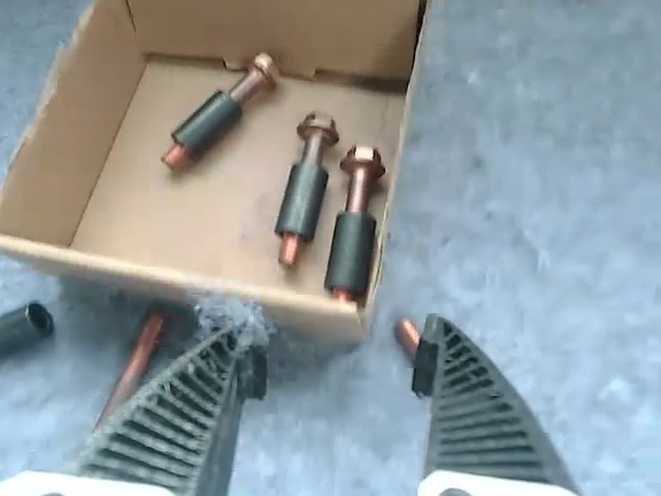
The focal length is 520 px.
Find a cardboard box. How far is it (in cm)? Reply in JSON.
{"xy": [87, 206], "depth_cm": 25.9}
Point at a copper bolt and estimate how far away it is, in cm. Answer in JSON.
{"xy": [133, 371], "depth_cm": 22.1}
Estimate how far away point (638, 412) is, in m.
0.192
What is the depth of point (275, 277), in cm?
23.1
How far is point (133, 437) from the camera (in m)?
0.084
